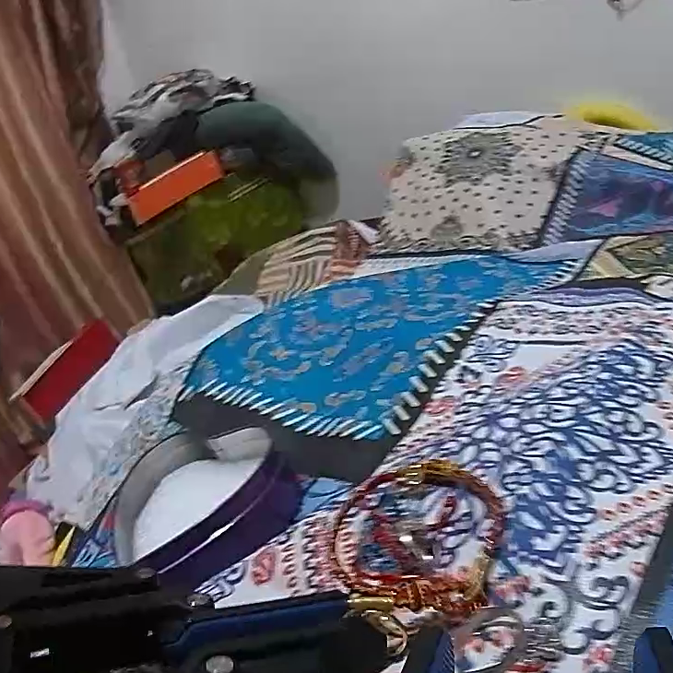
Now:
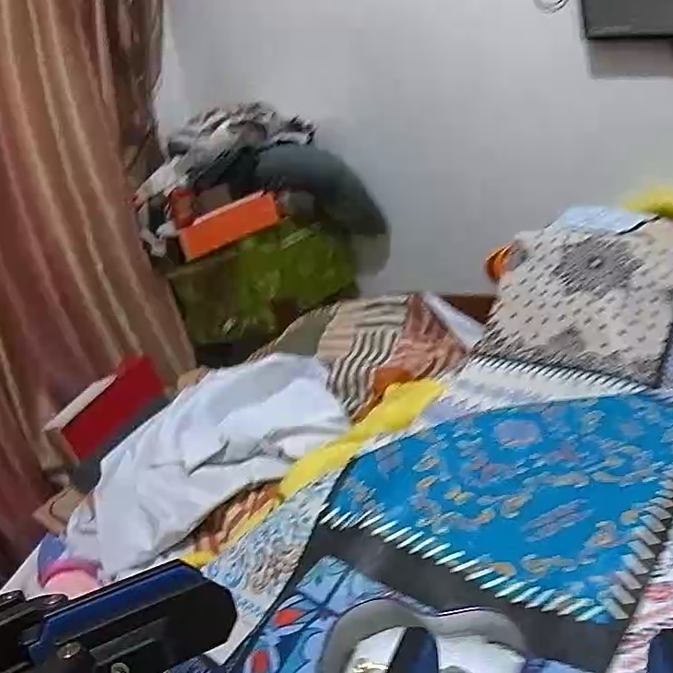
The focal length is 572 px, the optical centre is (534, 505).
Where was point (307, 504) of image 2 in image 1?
[170, 387]
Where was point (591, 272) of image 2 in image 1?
[470, 162]
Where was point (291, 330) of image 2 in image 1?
[234, 274]
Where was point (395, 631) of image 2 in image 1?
[186, 466]
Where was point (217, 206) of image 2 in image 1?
[161, 170]
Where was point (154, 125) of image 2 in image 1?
[101, 107]
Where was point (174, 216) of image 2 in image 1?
[124, 186]
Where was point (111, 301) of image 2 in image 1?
[72, 277]
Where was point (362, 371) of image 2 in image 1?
hidden
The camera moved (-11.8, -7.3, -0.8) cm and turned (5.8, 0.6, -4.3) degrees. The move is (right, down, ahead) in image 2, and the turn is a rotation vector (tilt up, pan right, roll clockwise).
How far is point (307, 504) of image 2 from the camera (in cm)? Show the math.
In image 1: (170, 387)
Lens distortion: too large to triangulate
Depth by eye ≈ 38.3 cm
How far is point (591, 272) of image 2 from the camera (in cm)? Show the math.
In image 1: (470, 162)
Lens distortion: too large to triangulate
Depth by eye ≈ 62.0 cm
